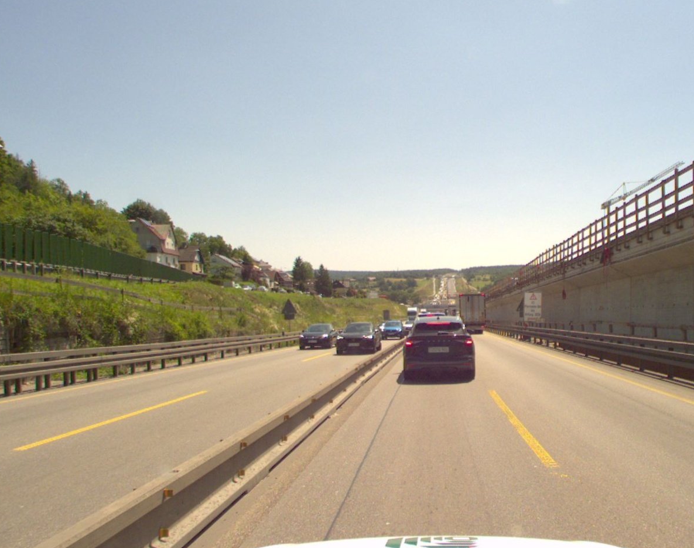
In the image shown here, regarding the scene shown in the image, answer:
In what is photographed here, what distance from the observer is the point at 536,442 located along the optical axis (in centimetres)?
652

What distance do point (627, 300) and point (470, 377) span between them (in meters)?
16.2

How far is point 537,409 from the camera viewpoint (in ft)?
29.0

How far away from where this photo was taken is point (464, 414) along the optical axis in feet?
28.8

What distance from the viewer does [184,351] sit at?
22.2 meters

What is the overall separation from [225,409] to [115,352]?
12251 millimetres

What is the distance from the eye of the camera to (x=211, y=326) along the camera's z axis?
30.7 m

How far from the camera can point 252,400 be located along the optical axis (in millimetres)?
11365

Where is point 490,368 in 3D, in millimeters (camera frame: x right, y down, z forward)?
(4341, 2781, 16287)

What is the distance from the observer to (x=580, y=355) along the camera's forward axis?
67.8 feet

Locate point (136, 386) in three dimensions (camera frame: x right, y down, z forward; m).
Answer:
(-5.16, 2.85, 15.01)

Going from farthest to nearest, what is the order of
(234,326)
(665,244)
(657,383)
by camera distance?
(234,326), (665,244), (657,383)

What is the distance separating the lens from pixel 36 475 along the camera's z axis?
6.19 m

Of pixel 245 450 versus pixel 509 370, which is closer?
pixel 245 450

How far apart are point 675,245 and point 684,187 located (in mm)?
2041

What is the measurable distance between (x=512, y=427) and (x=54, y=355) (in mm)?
12356

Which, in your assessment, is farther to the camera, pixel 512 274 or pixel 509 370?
pixel 512 274

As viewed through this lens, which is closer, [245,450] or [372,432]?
[245,450]

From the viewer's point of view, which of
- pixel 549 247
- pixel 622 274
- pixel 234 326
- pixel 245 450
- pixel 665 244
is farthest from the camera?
pixel 549 247

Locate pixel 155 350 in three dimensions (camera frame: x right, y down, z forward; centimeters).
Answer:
(-755, 315, 2420)

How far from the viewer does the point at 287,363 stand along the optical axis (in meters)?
21.3

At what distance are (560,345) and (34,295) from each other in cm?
2305

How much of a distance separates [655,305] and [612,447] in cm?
1931
